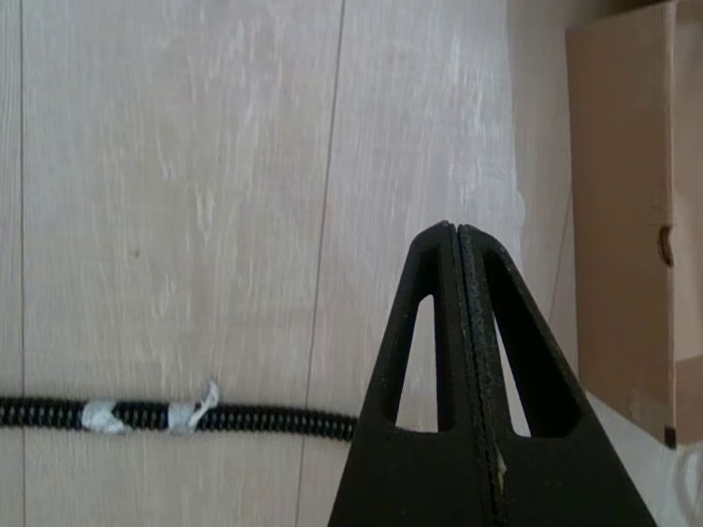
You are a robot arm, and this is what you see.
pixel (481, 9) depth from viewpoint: 47 centimeters.
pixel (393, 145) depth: 48 centimeters.
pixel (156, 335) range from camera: 48 centimeters.
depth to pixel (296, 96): 46 centimeters.
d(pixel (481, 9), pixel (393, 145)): 12 centimeters.
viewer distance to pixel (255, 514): 52 centimeters.
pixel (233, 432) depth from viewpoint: 50 centimeters.
